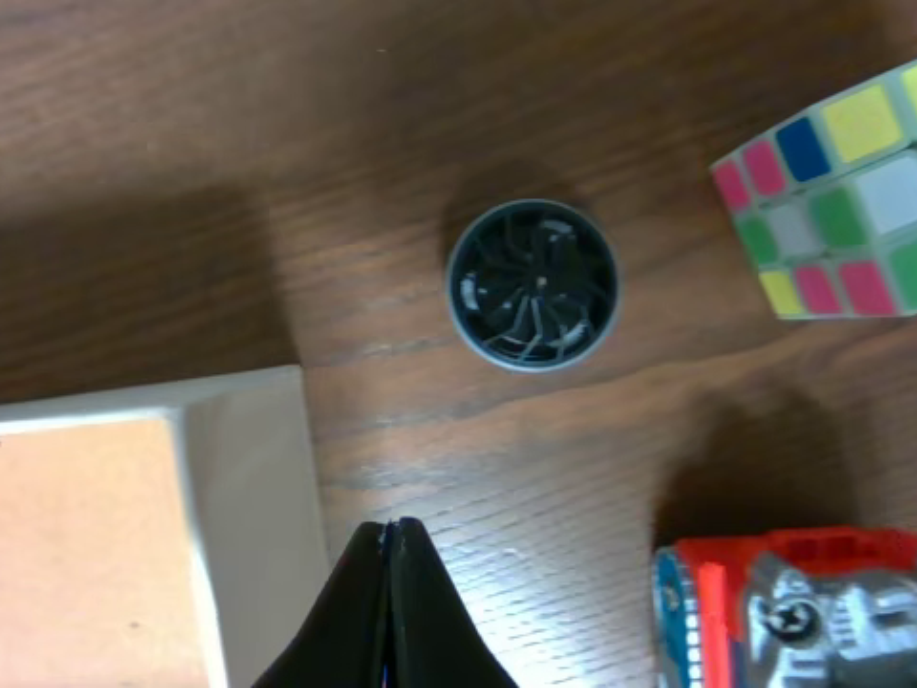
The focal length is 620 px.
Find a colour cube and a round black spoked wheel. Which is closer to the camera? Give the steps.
Colour cube: pixel (860, 190), depth: about 14.6 cm
Round black spoked wheel: pixel (533, 297), depth: about 18.4 cm
Comparison: 14.6 < 18.4
Closer to the camera: colour cube
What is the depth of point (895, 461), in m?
0.200
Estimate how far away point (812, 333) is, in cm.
20.1
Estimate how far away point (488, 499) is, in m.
0.211
